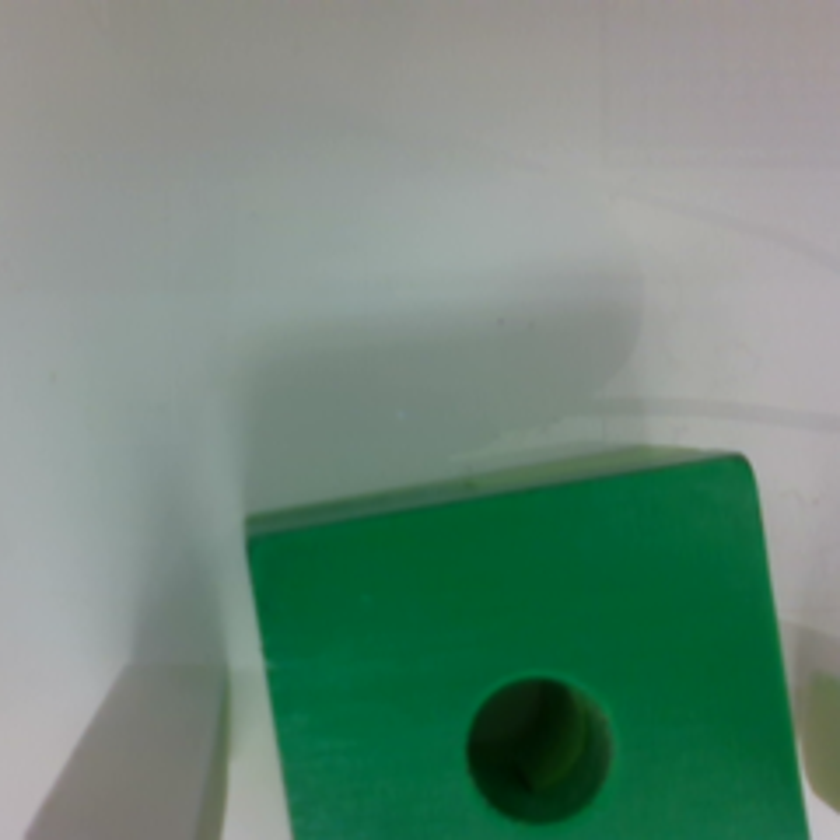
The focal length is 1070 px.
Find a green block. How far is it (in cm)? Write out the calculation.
Location: (526, 652)
Edges: (275, 710), (774, 636)
Span in the image = √((774 − 275)² + (710 − 636)²) = 504 px
Actual span ≈ 5.7 cm
Distance from the camera = focal length × actual span / span in the image = 1070 × 5.7 / 504 = 12.1 cm
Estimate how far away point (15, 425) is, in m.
0.151
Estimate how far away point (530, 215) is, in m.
0.152
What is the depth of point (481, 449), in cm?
15.3
